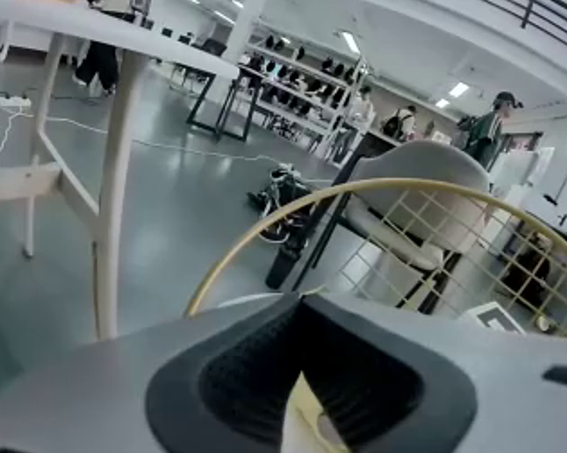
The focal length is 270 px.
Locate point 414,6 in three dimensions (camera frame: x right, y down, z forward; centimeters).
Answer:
(176.6, -286.3, 257.0)

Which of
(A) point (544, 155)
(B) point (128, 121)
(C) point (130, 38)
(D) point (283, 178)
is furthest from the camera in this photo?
(A) point (544, 155)

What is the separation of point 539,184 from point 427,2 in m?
2.94

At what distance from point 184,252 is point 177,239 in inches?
3.24

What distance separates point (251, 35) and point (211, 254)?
3.97 metres

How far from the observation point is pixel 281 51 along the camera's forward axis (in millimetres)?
4045

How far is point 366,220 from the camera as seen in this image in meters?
0.95

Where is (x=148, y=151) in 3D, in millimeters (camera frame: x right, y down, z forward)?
(-936, -479, 1711)

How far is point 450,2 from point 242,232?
3832 millimetres

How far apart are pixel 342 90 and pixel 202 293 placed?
4.21 metres

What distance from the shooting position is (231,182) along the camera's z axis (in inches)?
74.05

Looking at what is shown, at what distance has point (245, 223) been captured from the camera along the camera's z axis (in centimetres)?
150.3

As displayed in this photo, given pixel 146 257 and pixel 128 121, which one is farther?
pixel 146 257

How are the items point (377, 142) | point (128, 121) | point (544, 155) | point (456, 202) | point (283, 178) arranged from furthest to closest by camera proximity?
point (544, 155) > point (283, 178) > point (377, 142) > point (456, 202) > point (128, 121)

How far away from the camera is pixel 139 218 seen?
1155 millimetres

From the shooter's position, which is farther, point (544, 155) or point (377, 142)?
point (544, 155)

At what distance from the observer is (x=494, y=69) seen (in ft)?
10.36

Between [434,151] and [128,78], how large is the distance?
2.269ft

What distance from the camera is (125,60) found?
279 millimetres

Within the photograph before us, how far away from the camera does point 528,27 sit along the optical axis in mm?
2211

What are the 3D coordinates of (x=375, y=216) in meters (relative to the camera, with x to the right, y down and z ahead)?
(0.333, -0.029, 0.959)

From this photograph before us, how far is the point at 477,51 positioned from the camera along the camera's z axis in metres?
2.90

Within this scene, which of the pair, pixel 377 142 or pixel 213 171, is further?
pixel 213 171
